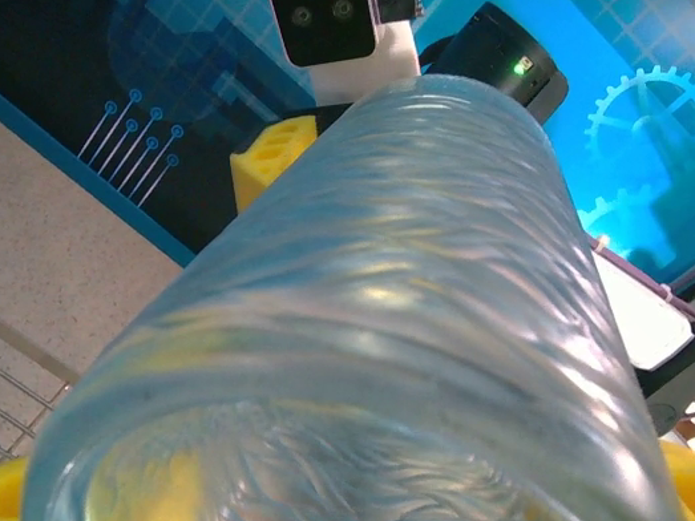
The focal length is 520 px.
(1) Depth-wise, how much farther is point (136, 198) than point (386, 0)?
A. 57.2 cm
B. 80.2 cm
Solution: A.
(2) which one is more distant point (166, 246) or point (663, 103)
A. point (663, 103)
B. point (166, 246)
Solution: B.
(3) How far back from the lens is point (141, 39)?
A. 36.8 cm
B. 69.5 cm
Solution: B.
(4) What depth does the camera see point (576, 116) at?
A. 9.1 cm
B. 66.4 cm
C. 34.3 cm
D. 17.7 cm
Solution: B.
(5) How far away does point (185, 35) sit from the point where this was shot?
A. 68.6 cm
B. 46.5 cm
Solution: A.
